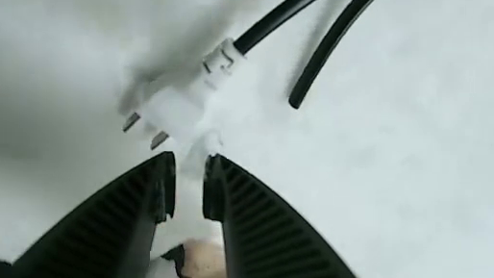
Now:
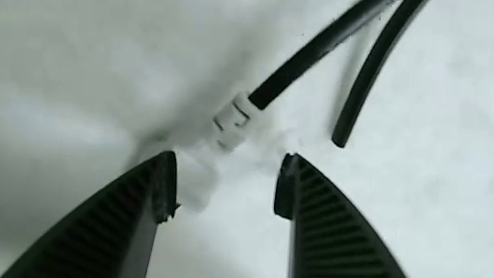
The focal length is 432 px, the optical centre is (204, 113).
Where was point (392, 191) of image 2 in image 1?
[335, 154]
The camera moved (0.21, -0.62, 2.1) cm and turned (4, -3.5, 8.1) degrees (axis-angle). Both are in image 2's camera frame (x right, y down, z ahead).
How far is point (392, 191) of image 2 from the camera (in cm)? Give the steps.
Same point in image 1: (335, 154)
Lens distortion: small
Corrected for the turn = (335, 154) rotated by (-4, 3.5, -8.1) degrees = (372, 164)
Parallax in y = 164 − 191 = -27 px
Pixels from centre = 164 − 113 = 51 px
Depth = (focal length × move down − pixels from centre × move ahead) / parallax = (432 × (-0.62) − 51 × 2.1) / (-27) = (-267.84 − 107.1) / (-27) = -374.94 / (-27) = 13.9 cm
